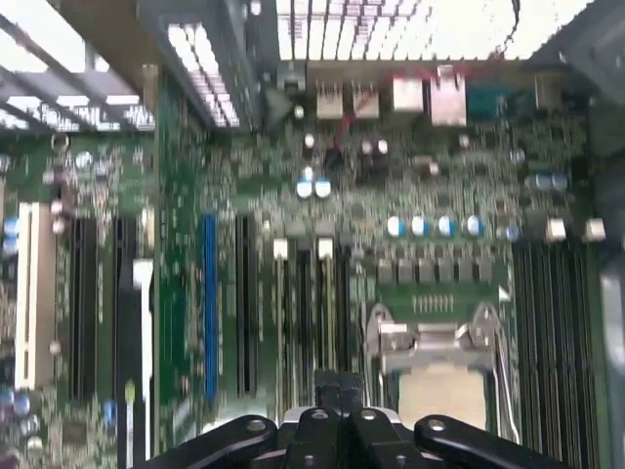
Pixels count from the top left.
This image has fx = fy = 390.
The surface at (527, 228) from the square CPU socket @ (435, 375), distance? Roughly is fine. 9cm
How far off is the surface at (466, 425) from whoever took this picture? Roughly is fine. 11cm
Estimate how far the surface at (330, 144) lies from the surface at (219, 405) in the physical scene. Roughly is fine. 14cm
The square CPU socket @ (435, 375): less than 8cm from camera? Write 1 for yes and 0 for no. 0
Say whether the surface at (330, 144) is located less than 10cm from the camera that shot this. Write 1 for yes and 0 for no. 0
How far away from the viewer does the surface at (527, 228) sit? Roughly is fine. 20cm
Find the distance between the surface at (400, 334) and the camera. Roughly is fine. 19cm
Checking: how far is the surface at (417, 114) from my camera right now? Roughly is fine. 19cm
